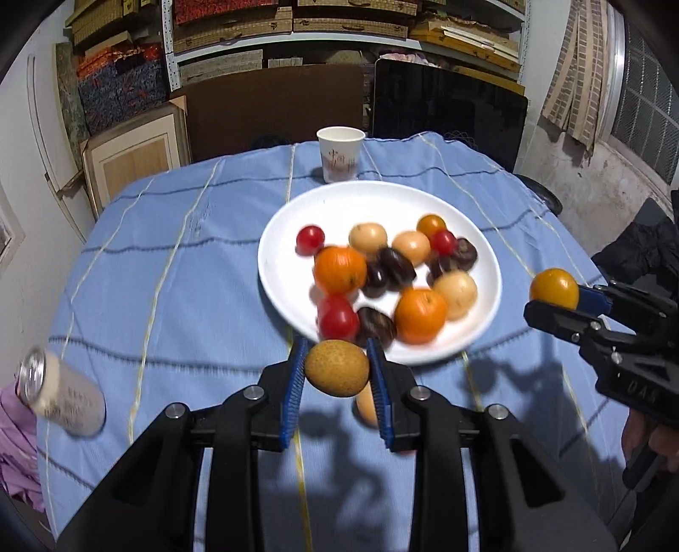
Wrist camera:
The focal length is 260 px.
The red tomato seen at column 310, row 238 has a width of 30 millimetres.
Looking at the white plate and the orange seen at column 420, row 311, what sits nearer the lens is the orange.
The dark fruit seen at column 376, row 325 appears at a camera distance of 194 millimetres.
